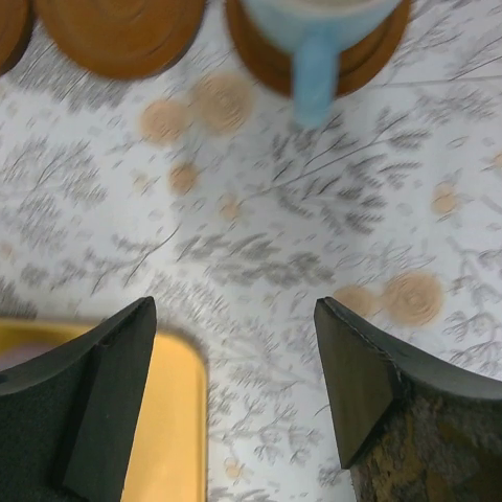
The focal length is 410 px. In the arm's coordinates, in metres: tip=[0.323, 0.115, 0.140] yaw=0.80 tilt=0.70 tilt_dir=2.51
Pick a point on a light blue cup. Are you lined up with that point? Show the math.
Light blue cup: pixel (317, 16)
Going straight down, the gripper lands at: (260, 248)
Offset right in the image: about 0.028 m
Offset up in the image: about 0.104 m
Image right, in the arm's axes = (cos(yaw), sin(yaw)) = (cos(0.80), sin(0.80)) = (0.697, 0.717)
Image up, in the arm's axes = (-sin(yaw), cos(yaw)) = (-0.717, 0.697)
Move = offset right * image right + offset up * image up = 0.028 * (0.697, 0.717) + 0.104 * (-0.717, 0.697) = (-0.055, 0.093) m
Target = tip + move = (0.323, 0.115) + (-0.055, 0.093) = (0.268, 0.208) m
Distance to move = sqrt((-0.055)^2 + 0.093^2) = 0.108 m
Lined up (within 0.02 m)? 0.108 >= 0.02, so no
